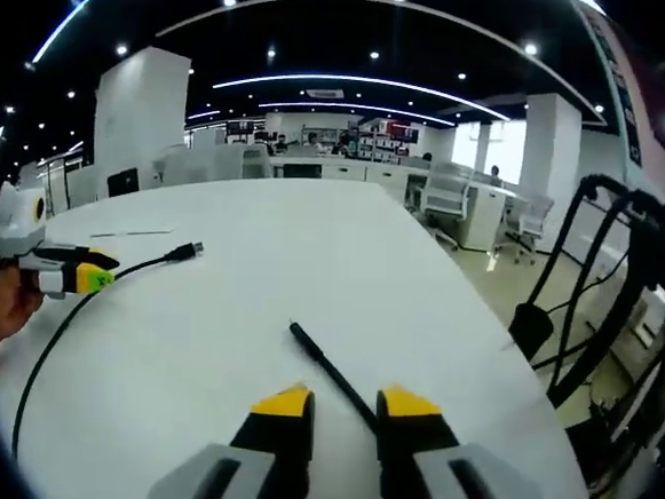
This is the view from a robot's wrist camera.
Depth of pixel [443, 398] from the viewer in inches? 4.5 inches.
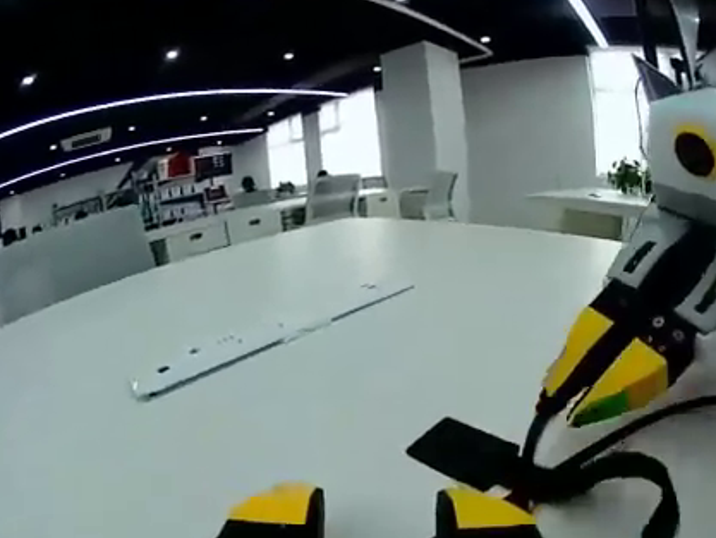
Depth of pixel [462, 134] from the viewer in inches? 171.6 inches.
